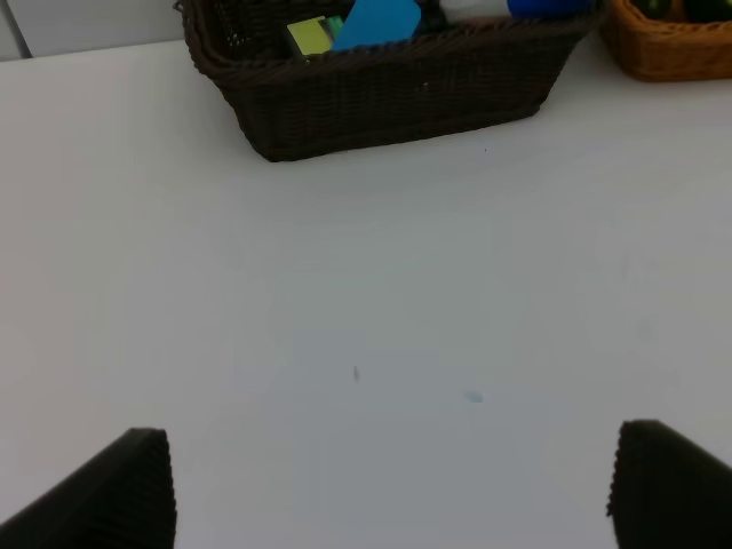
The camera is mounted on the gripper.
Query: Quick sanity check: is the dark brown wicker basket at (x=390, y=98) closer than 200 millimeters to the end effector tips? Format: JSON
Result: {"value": false}
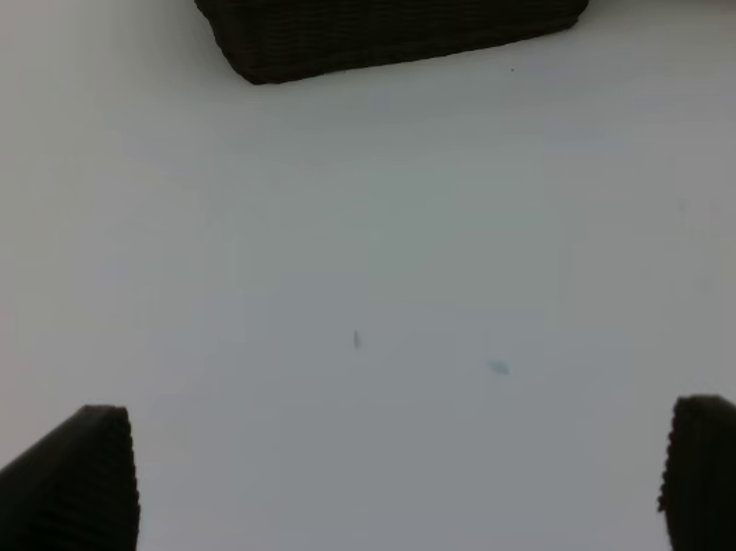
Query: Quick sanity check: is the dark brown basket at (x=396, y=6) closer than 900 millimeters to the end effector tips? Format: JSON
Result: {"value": true}
